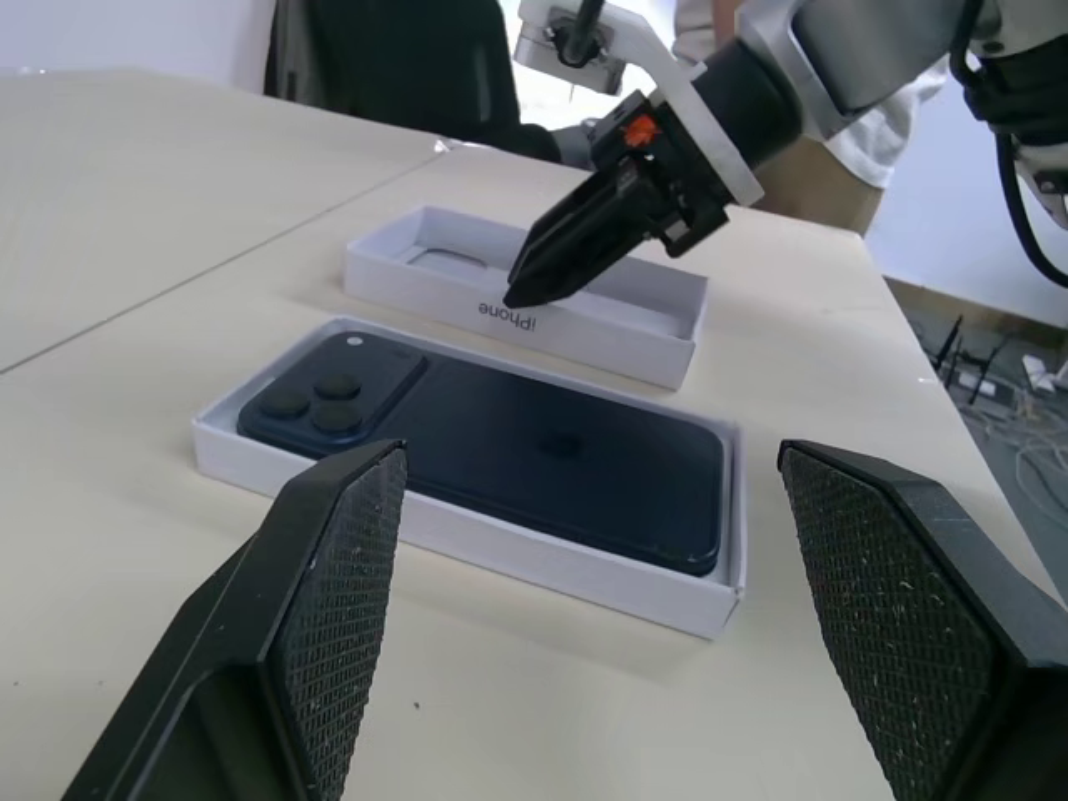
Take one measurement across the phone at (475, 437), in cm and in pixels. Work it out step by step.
Real size ≈ 16.1 cm
Edges: (275, 380), (726, 509)
Apparent size = √((726 - 275)² + (509 - 380)²) = 469 px
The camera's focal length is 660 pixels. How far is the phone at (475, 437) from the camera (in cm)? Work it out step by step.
Depth = focal length × real size / apparent size = 660 × 16.1 / 469 = 22.7 cm
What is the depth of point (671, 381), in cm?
31.5
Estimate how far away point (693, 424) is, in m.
0.26
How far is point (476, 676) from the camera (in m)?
0.17
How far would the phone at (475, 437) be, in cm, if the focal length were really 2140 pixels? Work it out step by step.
Depth = focal length × real size / apparent size = 2140 × 16.1 / 469 = 73.5 cm
